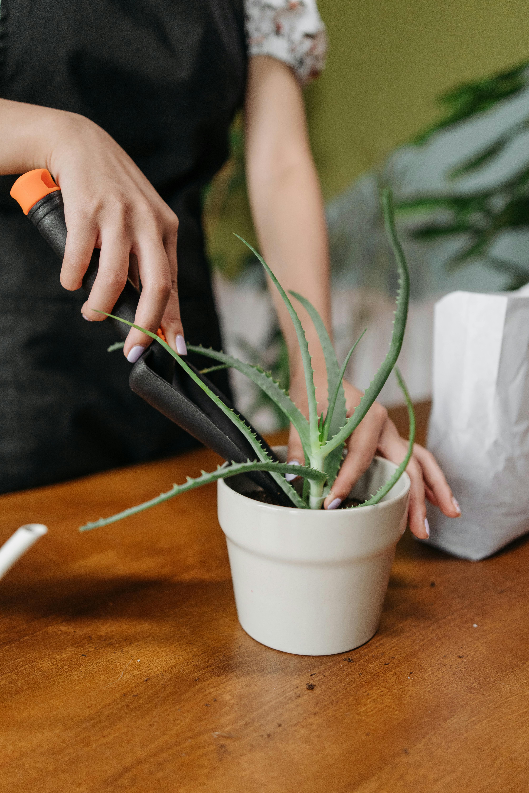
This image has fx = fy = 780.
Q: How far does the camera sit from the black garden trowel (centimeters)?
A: 55.1 cm
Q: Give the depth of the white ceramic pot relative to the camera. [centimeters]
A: 49.5 cm
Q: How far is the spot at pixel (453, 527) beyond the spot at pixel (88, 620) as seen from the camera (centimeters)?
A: 10.6 cm
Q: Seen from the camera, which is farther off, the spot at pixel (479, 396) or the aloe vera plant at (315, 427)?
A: The spot at pixel (479, 396)
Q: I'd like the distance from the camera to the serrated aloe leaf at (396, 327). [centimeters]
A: 47.1 cm
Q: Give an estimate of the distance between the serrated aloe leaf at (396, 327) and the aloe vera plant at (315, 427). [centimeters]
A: 9.0 cm
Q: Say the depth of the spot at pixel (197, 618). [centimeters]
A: 55.6 cm
